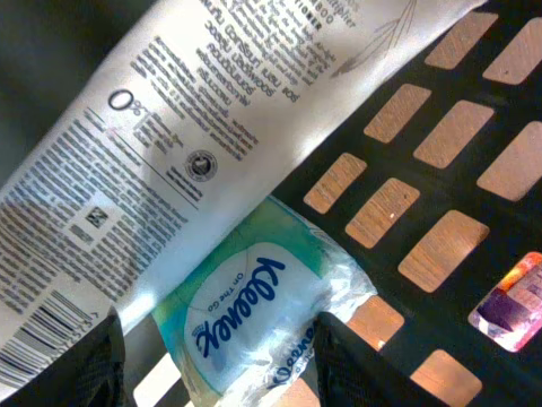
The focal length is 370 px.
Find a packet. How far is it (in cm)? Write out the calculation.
Pixel: (279, 275)
Endpoints: (187, 383), (330, 239)
Size in pixels = sqrt((330 - 187)**2 + (383 - 239)**2) = 203 px
Real size ~ 5.2 cm
Depth = focal length * real size / size in pixels = 370 * 5.2 / 203 = 9.5 cm
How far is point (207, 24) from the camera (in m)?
0.092
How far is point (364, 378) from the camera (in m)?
0.065
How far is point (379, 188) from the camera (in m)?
0.135
